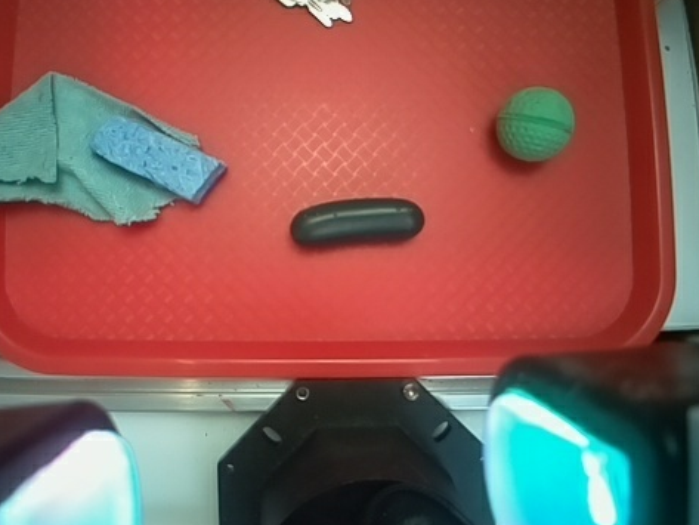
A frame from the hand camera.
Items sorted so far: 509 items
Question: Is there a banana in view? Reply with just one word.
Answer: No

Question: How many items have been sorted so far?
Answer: 509 items

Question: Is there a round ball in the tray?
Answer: Yes, there is.

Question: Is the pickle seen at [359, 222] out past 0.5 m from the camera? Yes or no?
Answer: no

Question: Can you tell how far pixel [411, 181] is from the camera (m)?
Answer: 0.292

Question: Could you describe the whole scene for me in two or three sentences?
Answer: A red tray with a textured surface holds a green ball, a dark rounded oblong object, and a blue sponge-like block resting on a teal cloth. Part of a small pale object shows at the top edge. Black gripper hardware with two bright, glossy fingertips is visible along the bottom.

